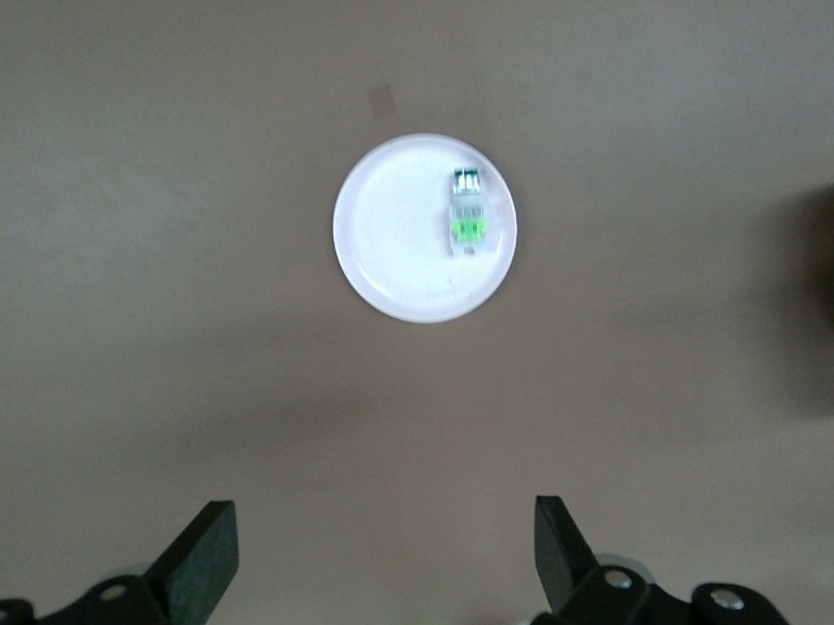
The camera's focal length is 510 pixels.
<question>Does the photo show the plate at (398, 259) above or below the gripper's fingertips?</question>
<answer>above</answer>
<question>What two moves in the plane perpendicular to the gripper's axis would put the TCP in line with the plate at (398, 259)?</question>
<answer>1.4 cm left and 9.1 cm up</answer>
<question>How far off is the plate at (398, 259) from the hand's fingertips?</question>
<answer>roughly 38.7 cm</answer>
